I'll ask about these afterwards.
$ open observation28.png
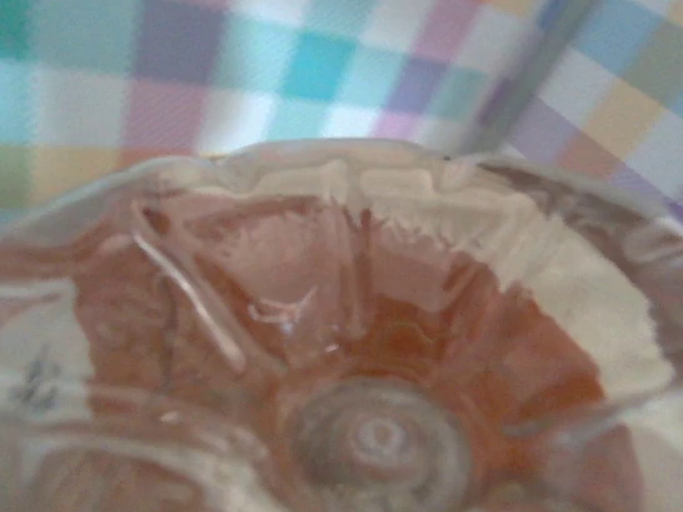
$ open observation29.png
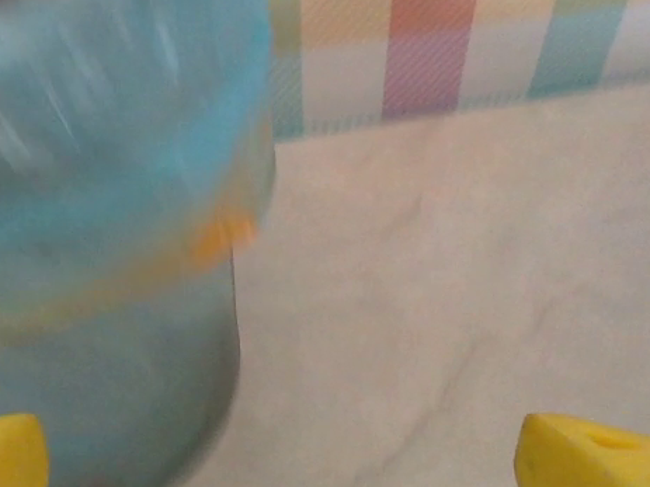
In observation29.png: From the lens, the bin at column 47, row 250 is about 132 mm away.
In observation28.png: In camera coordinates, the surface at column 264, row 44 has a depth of 553 mm.
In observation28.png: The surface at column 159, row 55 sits 505 mm from the camera.
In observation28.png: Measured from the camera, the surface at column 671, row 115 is 662 mm away.
